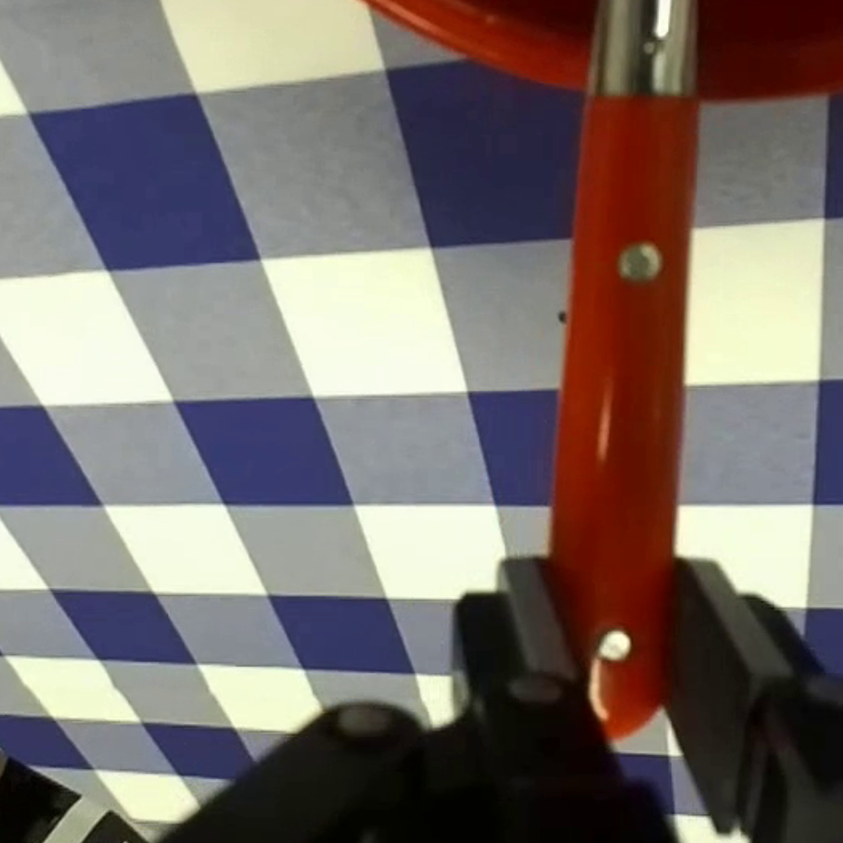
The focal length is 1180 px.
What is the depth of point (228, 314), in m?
0.292
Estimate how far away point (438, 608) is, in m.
0.370
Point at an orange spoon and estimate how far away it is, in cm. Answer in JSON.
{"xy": [625, 380], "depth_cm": 15.4}
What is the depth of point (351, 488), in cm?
33.4
